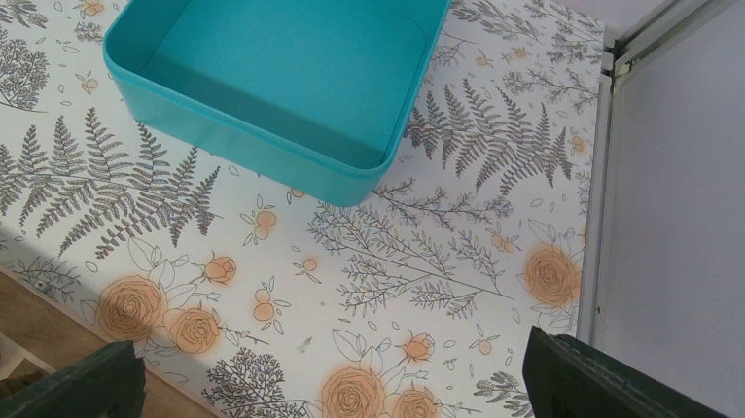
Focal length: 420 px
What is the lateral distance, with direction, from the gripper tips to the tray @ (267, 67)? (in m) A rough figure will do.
0.06 m left.
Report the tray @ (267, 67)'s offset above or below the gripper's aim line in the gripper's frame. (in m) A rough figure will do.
0.04 m up.
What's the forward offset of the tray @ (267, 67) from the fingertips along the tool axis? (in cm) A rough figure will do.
Around 26 cm.
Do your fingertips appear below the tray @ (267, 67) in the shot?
Yes.
